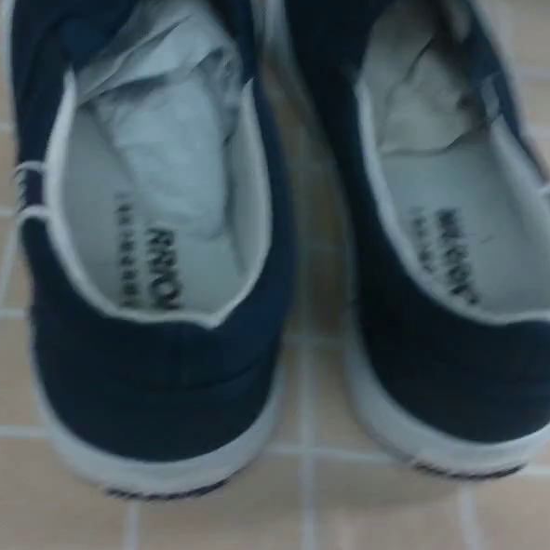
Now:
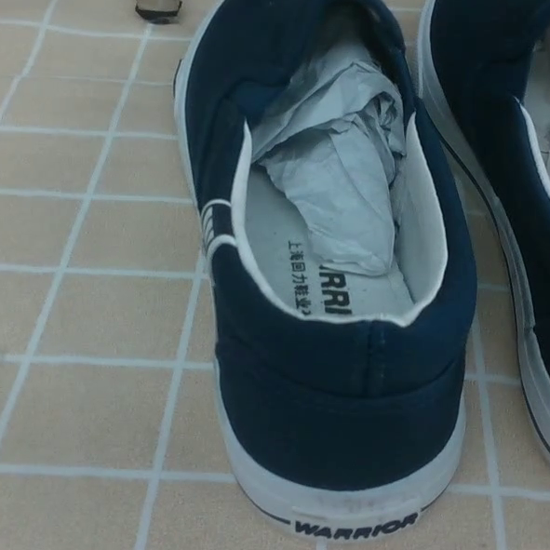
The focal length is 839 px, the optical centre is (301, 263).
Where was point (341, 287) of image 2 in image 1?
[168, 245]
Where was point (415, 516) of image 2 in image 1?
[224, 481]
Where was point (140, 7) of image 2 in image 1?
out of view
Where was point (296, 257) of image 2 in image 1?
[124, 209]
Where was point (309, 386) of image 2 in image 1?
[119, 375]
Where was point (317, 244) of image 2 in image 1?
[147, 198]
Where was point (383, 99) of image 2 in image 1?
[223, 53]
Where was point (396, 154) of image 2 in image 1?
[234, 112]
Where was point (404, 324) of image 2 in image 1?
[213, 324]
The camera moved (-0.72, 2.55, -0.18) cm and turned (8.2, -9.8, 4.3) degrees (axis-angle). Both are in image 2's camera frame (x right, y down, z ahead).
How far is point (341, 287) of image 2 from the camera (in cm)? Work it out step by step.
In image 1: (168, 245)
Lens distortion: small
With the camera's turn undone = (168, 245) rotated by (-8.2, 9.8, -4.3) degrees = (316, 370)
Shift in y = 370 - 287 = 83 px
Pixels from centre = 370 - 263 = 107 px
Depth = (focal length · move down - pixels from centre · move ahead) / shift = (839 · 2.55 - 107 · (-0.18)) / 83 = (2139.45 - (-19.26)) / 83 = 2158.71 / 83 = 26.0 cm
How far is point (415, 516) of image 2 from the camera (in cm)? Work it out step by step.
In image 1: (224, 481)
Lens distortion: small
With the camera's turn undone = (224, 481) rotated by (-8.2, 9.8, -4.3) degrees = (390, 615)
Shift in y = 615 - 516 = 99 px
Pixels from centre = 615 - 263 = 352 px
Depth = (focal length · move down - pixels from centre · move ahead) / shift = (839 · 2.55 - 352 · (-0.18)) / 99 = (2139.45 - (-63.36)) / 99 = 2202.81 / 99 = 22.3 cm
